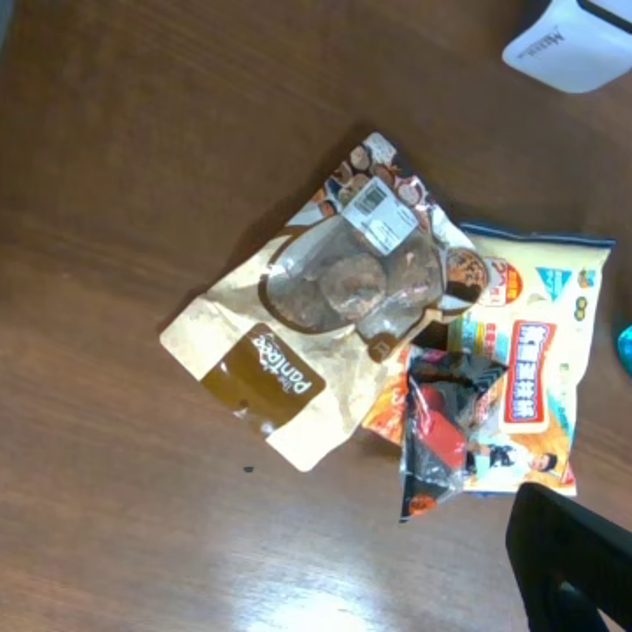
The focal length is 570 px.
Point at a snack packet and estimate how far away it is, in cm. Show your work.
Position in the image: (288, 339)
Endpoints: (230, 407), (439, 209)
Span in the image = sqrt((439 - 230)^2 + (407 - 209)^2) = 288 px
True span ≈ 22.1 cm
Distance = focal length * true span / span in the image = 570 * 22.1 / 288 = 43.7 cm
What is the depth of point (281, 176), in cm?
43.9
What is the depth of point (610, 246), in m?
0.477
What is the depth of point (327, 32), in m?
0.437
